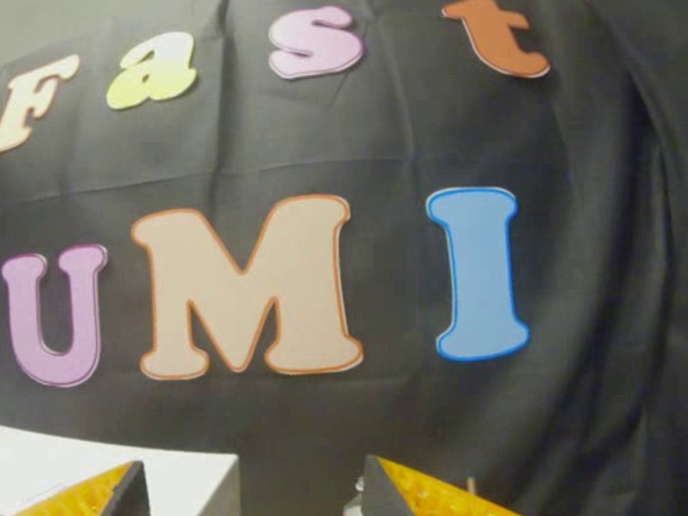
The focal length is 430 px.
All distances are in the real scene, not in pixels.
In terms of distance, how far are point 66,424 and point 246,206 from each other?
570 millimetres

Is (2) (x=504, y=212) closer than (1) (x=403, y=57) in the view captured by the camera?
Yes

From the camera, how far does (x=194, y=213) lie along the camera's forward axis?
2.150 ft

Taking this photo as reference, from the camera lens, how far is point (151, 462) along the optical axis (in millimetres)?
380

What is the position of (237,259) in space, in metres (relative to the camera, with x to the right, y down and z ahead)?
(-0.164, 0.003, 0.636)

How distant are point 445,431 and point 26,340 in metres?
0.788

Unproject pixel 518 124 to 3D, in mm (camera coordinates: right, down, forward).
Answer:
(320, -266, 665)

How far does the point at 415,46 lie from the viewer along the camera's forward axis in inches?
28.06

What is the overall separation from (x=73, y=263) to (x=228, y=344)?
13.79 inches

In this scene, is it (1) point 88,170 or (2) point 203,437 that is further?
(1) point 88,170

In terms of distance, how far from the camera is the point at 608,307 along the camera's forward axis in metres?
0.606

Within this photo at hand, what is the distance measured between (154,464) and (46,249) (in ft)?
1.817

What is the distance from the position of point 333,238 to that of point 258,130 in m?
0.258

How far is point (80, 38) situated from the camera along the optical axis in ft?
2.686

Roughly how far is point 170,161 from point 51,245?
30.4cm

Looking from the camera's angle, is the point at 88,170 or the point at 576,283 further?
the point at 88,170

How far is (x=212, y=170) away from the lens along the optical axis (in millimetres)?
675

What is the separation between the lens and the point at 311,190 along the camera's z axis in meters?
0.658

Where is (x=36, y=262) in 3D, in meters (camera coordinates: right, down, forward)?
(-0.597, -0.001, 0.663)

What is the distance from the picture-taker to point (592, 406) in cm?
59.2

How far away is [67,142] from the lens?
0.725m
